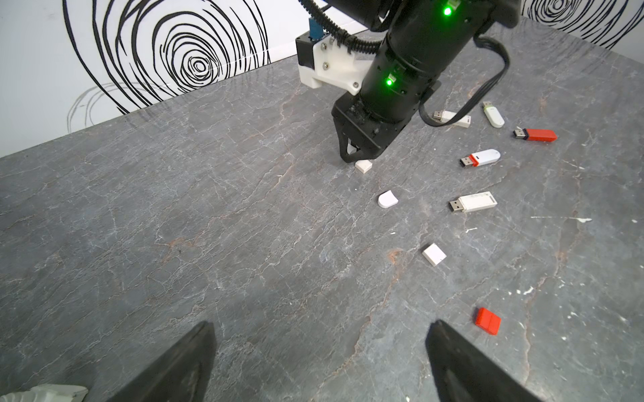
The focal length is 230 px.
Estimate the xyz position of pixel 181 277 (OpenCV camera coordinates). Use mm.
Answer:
(-152, 77, 248)

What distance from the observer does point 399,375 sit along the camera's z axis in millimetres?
198

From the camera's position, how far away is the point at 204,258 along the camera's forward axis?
0.259 m

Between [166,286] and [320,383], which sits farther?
[166,286]

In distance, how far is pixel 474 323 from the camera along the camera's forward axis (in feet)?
0.710

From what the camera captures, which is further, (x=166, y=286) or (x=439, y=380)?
(x=166, y=286)

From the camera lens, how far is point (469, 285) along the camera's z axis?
0.234 meters

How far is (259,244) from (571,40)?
0.733 metres

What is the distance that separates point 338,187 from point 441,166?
14.8cm

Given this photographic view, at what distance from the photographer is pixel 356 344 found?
0.211 m

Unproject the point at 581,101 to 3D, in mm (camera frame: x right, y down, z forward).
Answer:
(435, -159, 374)

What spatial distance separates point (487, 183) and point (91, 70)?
630 millimetres

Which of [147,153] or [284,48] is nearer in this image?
[147,153]

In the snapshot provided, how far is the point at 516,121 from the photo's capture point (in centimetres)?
35.7

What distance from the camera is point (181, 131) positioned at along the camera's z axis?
1.218 ft

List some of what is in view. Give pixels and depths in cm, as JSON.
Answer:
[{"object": "square white cover", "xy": [434, 253], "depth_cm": 24.5}, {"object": "red cover", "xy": [488, 320], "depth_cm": 21.2}]

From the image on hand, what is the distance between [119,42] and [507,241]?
624mm

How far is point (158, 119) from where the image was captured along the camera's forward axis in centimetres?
38.8
